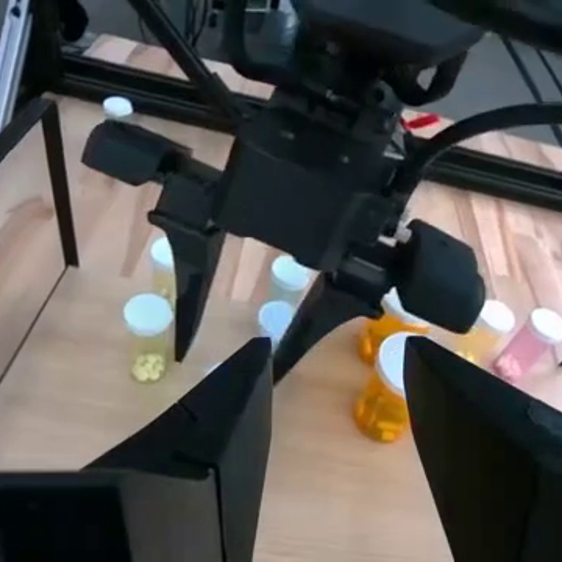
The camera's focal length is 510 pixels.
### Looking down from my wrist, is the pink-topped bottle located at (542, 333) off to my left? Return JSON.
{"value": false}

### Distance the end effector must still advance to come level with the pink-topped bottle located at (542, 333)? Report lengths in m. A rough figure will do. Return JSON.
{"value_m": 0.22}

